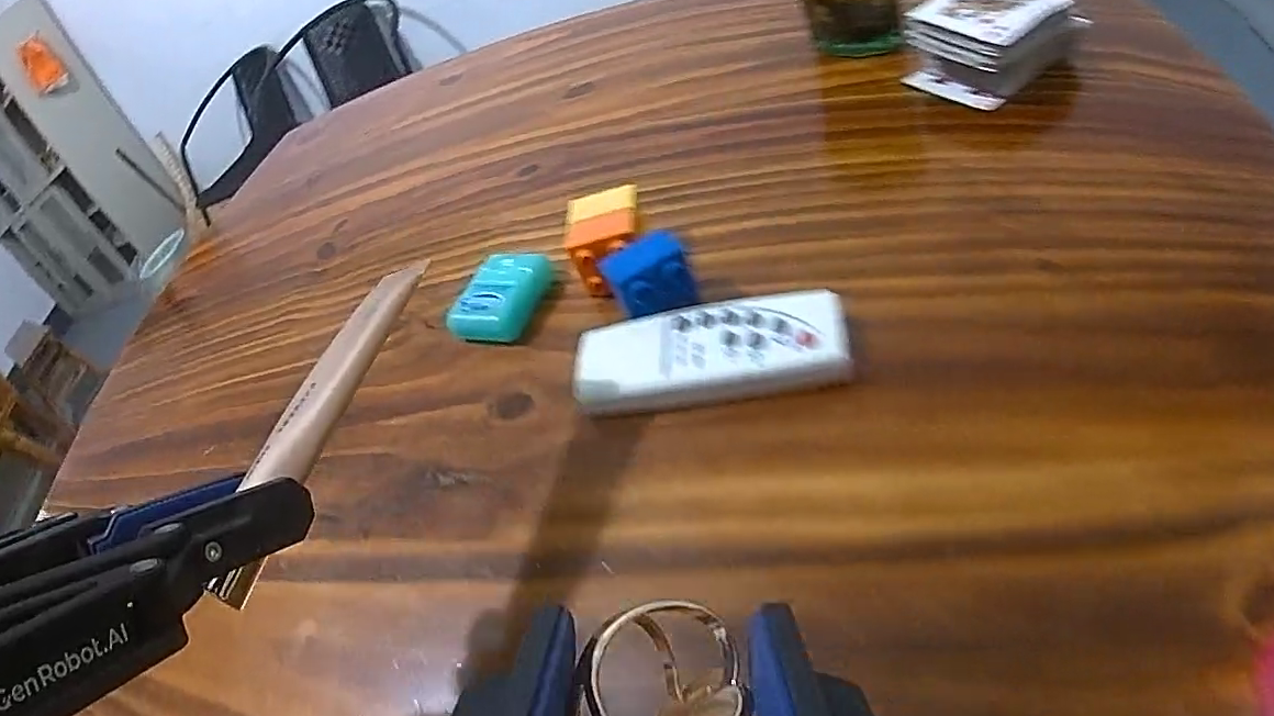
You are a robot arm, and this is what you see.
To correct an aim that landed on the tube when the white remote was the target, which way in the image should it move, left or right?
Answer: Right
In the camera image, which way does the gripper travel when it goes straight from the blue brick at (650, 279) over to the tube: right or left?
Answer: Left
